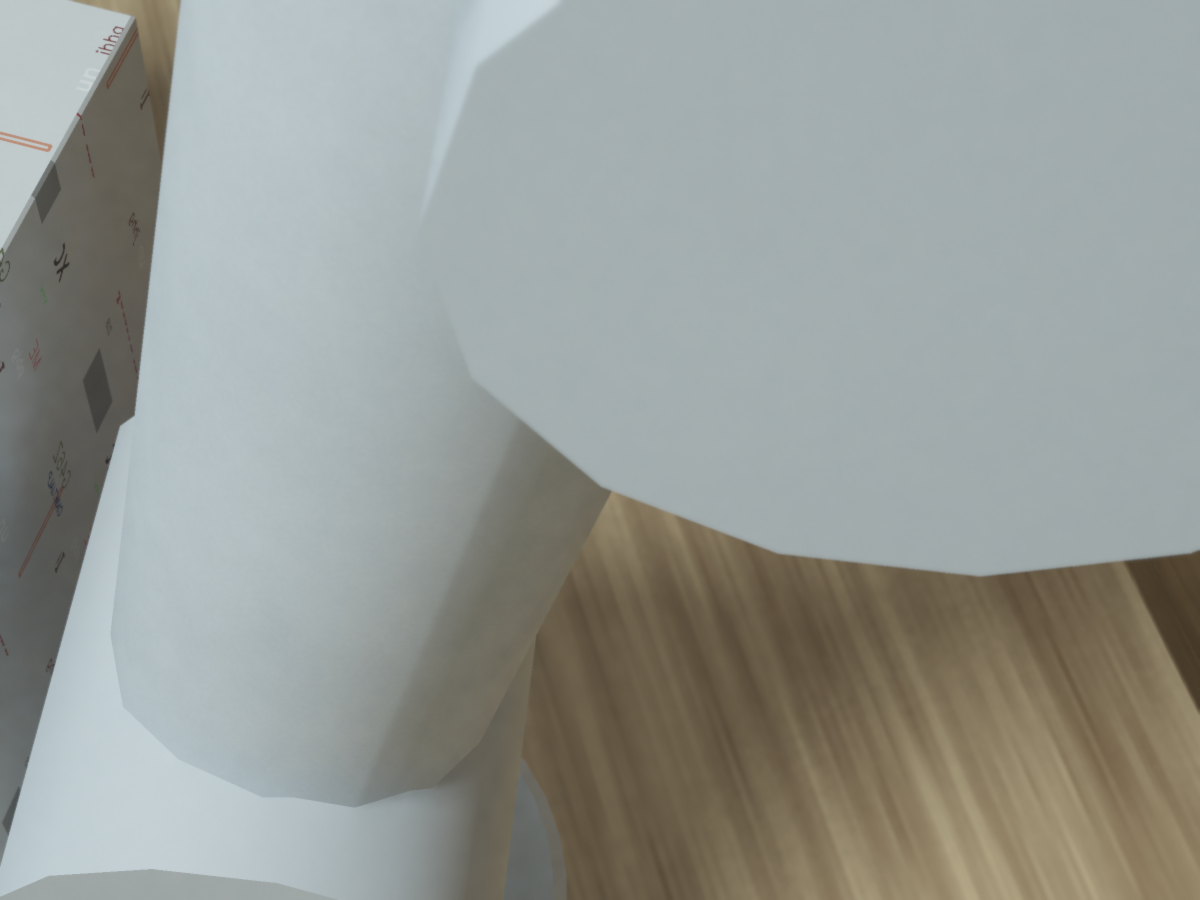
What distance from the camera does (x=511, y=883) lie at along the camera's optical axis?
538mm

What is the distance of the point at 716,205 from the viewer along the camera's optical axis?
178 mm

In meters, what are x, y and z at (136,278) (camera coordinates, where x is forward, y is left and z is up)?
(0.512, 0.120, 0.045)

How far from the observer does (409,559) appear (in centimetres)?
29.7

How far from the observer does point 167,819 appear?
14.75 inches

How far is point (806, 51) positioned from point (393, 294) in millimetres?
92

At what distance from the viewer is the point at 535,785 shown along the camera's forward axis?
0.557 metres

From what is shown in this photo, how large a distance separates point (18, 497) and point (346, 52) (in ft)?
0.938

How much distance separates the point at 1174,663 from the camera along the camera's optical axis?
63.0 centimetres

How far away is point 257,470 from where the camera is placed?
0.286 meters

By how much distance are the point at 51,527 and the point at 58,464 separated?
0.70 inches

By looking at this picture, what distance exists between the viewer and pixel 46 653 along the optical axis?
1.703 ft

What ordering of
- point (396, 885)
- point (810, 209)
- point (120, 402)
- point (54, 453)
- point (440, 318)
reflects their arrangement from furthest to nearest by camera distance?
point (120, 402) → point (54, 453) → point (396, 885) → point (440, 318) → point (810, 209)

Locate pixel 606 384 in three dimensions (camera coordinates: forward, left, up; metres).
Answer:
(0.203, -0.001, 0.007)

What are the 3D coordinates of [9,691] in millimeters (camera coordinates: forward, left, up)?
(499, 149, -61)

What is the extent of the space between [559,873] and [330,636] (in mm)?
242

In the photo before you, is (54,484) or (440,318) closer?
(440,318)

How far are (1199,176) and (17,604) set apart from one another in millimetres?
379

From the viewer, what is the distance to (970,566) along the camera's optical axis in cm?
22.7

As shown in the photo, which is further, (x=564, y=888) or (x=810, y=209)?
(x=564, y=888)

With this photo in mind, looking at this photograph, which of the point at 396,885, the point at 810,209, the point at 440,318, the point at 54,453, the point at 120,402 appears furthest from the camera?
the point at 120,402

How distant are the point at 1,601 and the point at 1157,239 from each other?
362 mm
